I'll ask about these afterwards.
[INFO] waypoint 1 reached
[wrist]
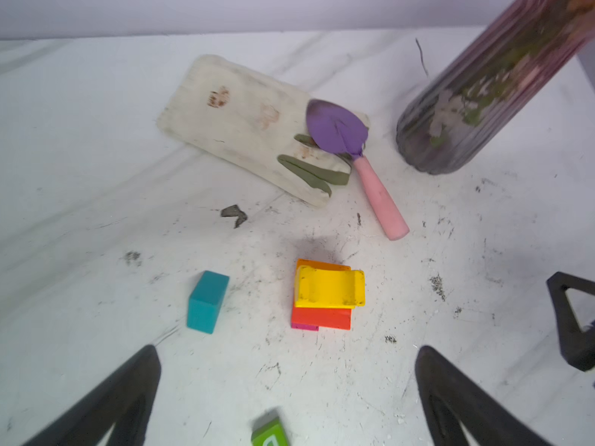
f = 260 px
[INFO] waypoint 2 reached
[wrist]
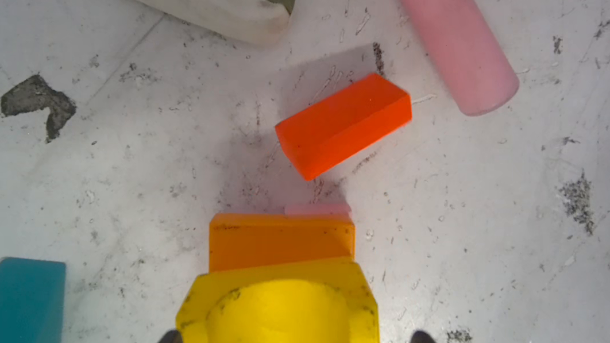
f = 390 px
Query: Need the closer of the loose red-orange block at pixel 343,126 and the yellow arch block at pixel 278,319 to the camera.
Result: Of the loose red-orange block at pixel 343,126 and the yellow arch block at pixel 278,319, the lower depth value goes to the yellow arch block.
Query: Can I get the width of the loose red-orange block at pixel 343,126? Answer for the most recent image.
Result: Side to side, the width of the loose red-orange block at pixel 343,126 is about 2.7 cm.
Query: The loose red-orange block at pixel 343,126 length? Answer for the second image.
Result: The length of the loose red-orange block at pixel 343,126 is about 5.4 cm.
